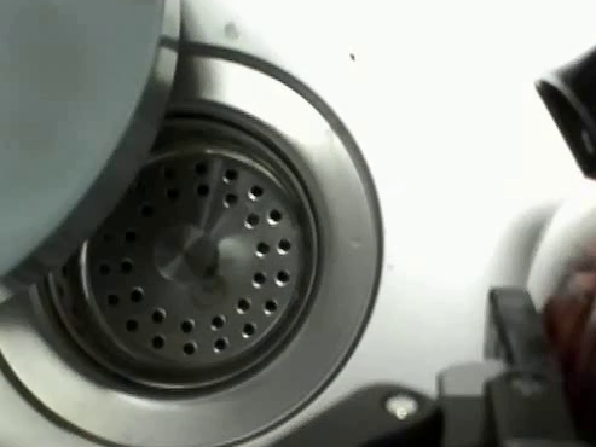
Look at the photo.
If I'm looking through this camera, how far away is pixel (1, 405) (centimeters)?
Pixel (1, 405) sits about 27 centimeters away.

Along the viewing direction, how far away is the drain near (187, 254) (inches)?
That's 11 inches.

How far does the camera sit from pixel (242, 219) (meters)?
0.27 meters or so.

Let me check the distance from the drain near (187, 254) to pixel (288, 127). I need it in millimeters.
That's roughly 48 millimeters.

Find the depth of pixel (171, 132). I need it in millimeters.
I'd say 273 millimeters.

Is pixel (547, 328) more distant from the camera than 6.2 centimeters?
Yes

